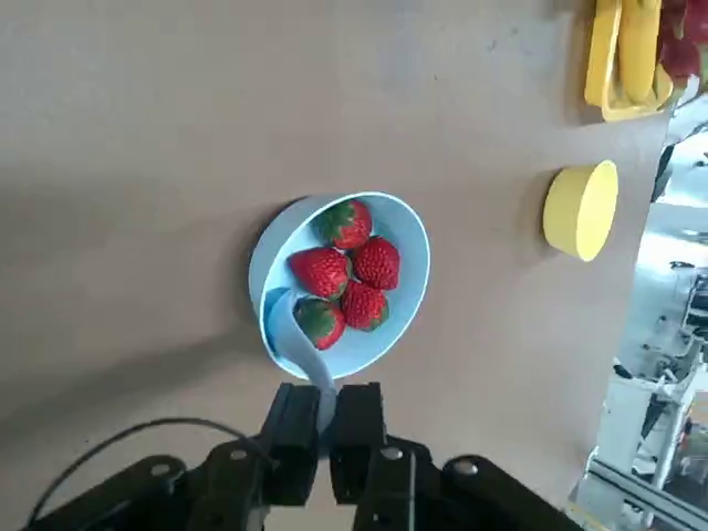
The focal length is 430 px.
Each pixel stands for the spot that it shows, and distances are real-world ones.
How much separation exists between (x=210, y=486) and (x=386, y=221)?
0.719 feet

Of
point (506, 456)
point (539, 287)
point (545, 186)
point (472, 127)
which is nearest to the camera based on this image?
point (472, 127)

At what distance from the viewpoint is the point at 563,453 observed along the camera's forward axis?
81.3 cm

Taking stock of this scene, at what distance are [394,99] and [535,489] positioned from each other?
746 millimetres

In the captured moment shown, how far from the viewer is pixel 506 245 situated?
46.4 cm

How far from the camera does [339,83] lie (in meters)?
0.269

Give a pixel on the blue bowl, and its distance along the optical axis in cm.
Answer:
(412,295), 29.8 cm

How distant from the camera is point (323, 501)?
0.362 metres

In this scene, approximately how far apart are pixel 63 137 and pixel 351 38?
174mm

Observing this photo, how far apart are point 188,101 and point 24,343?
136 mm

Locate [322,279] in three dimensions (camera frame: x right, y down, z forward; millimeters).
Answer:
(-21, 6, 258)

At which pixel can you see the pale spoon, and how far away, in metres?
[293, 336], 0.211 metres

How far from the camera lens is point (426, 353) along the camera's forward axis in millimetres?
409

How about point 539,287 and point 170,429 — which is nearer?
point 170,429

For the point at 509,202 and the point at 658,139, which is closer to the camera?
the point at 509,202

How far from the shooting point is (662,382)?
2.329m

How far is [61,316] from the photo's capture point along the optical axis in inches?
7.76

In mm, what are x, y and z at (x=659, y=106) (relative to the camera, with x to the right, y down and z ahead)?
(398, -215, 558)

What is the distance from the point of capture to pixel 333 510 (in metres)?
0.374
